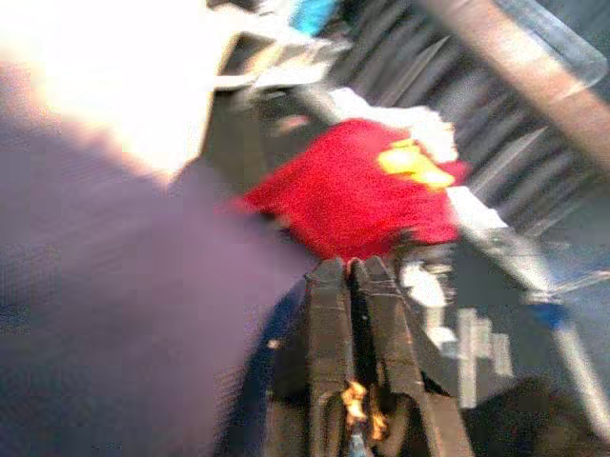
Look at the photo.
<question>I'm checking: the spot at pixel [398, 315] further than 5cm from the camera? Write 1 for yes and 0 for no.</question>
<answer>1</answer>
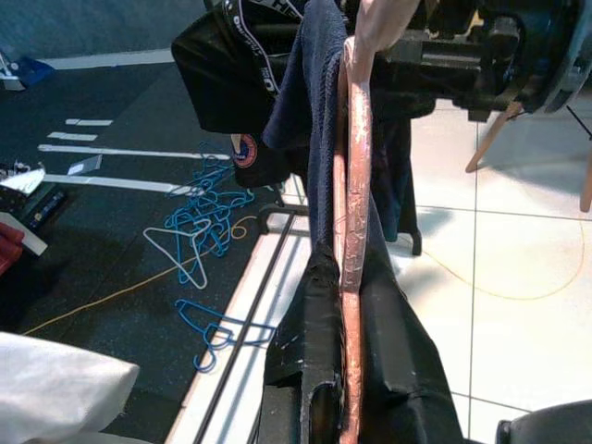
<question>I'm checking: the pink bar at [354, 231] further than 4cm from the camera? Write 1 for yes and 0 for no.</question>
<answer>1</answer>
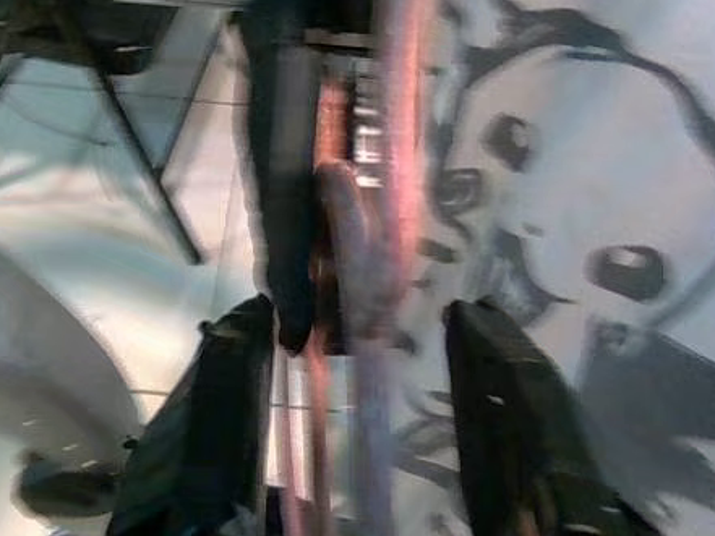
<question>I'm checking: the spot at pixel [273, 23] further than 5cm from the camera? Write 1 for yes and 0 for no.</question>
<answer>1</answer>
